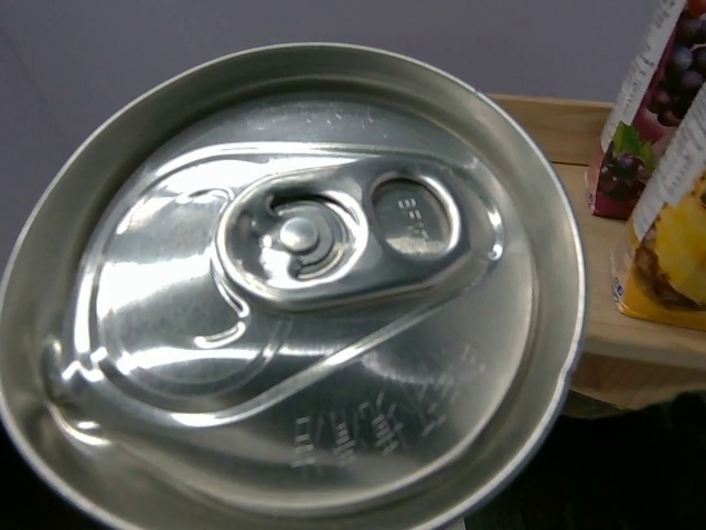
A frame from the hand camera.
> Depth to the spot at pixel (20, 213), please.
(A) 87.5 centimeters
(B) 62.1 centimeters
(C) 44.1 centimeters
B
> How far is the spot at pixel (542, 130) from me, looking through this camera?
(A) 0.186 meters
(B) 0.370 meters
B
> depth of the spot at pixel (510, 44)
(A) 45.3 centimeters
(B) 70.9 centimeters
A
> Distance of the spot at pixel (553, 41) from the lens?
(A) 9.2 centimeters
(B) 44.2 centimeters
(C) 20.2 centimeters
B
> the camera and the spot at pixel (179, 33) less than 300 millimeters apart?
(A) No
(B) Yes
A
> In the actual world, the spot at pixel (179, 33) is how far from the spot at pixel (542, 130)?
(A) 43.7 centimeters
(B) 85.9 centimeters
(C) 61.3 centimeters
A
